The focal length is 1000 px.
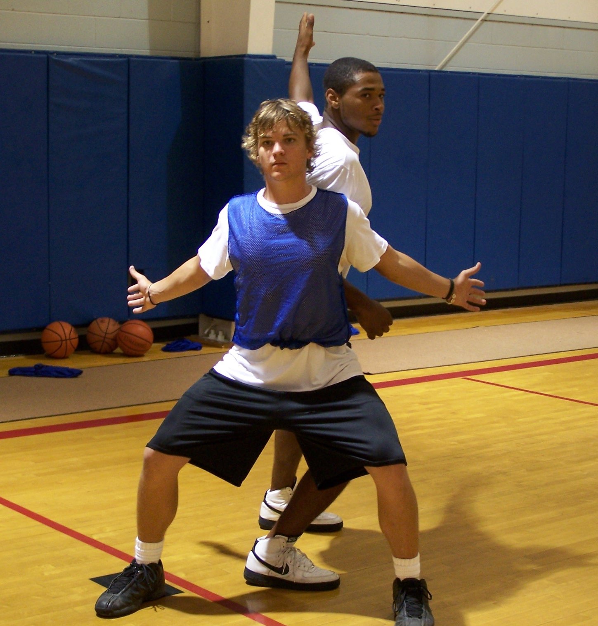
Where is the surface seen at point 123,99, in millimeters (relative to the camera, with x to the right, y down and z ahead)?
(-1332, -1622, 7578)

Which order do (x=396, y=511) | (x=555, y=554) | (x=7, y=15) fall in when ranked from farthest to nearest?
(x=7, y=15) > (x=555, y=554) > (x=396, y=511)

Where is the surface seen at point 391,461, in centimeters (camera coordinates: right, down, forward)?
(27, 43, 291)

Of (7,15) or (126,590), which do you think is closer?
(126,590)

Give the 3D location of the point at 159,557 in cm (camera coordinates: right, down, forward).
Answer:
(-44, 77, 314)

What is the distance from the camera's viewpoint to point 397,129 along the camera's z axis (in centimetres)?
894

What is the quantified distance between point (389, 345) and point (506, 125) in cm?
301

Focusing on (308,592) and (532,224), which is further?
(532,224)

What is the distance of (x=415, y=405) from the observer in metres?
5.95

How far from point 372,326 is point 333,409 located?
1.30 ft

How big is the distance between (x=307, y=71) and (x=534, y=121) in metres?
6.18

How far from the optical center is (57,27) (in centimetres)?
745

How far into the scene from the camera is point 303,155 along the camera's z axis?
3.05 metres

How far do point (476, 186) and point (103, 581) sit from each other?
6.97 meters

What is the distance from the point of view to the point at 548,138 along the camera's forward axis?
1000 centimetres

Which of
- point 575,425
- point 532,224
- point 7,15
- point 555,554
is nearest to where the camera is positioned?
point 555,554

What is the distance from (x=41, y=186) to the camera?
7.26 m

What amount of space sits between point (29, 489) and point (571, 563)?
2251 millimetres

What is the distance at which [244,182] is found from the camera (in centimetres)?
759

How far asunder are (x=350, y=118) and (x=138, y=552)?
1711 millimetres

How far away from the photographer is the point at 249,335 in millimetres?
3072

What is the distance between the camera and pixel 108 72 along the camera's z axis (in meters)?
7.48

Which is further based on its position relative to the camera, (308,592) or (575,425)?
(575,425)
